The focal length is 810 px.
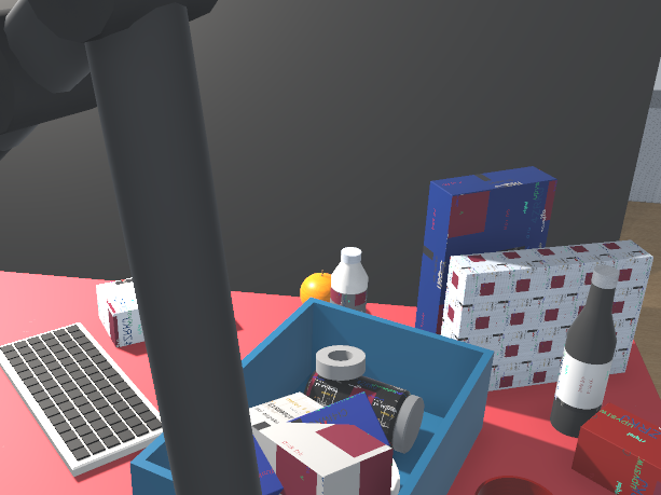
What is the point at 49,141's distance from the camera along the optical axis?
4.778ft

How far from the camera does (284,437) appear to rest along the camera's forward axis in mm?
839

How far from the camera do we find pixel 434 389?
1060 mm

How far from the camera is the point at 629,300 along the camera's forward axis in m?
1.126

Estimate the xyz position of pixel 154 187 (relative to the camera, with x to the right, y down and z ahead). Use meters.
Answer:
(-0.107, -0.037, 0.493)

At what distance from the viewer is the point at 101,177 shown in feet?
4.847

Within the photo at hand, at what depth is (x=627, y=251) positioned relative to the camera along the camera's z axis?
3.650 ft

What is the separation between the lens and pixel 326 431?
2.794ft

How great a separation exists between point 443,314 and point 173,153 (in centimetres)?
69.2

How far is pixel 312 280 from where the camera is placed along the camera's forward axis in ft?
4.177

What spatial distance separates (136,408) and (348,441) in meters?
0.338

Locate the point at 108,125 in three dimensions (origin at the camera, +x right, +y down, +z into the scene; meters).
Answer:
(-0.134, -0.073, 0.488)

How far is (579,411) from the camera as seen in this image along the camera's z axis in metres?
1.032

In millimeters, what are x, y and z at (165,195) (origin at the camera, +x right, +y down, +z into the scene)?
(-101, -32, 495)
